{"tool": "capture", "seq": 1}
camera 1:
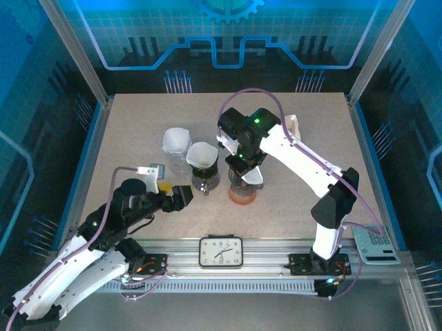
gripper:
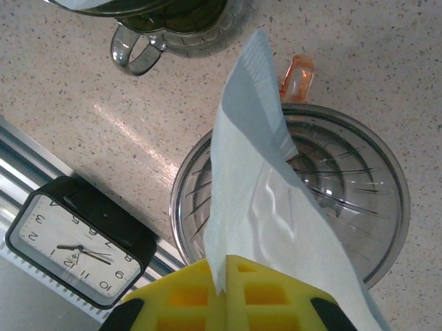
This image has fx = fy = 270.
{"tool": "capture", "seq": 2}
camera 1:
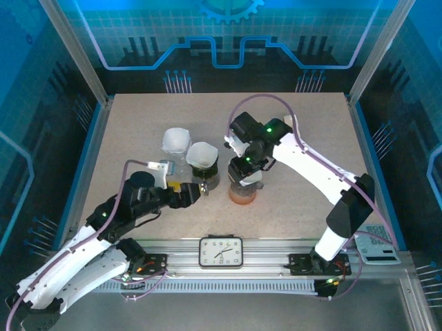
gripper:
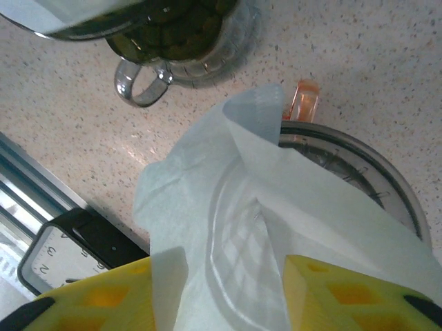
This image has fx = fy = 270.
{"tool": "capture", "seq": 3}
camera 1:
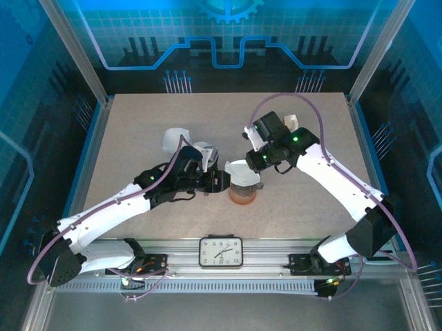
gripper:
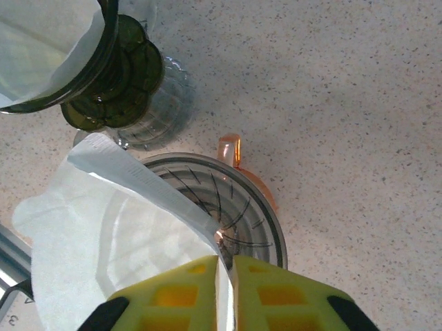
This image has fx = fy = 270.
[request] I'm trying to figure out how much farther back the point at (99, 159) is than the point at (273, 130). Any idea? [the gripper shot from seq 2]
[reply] 19.7 cm
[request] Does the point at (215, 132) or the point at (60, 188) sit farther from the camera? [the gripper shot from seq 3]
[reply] The point at (215, 132)
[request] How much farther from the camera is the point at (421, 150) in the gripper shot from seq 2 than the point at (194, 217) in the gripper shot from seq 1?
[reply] 10.1 cm
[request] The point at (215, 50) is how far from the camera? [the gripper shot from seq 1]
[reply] 24.6 cm
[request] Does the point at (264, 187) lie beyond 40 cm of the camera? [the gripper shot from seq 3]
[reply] No
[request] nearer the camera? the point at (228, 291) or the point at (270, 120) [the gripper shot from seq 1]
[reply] The point at (228, 291)
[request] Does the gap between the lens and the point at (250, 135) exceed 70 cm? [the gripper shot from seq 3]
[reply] No
